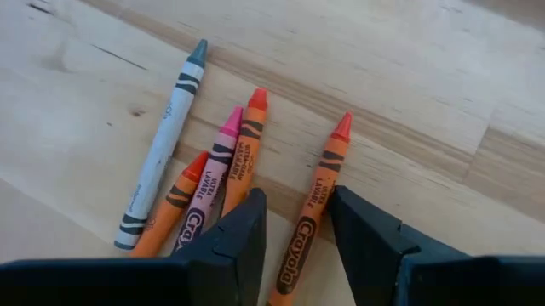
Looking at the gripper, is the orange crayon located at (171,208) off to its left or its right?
Left.
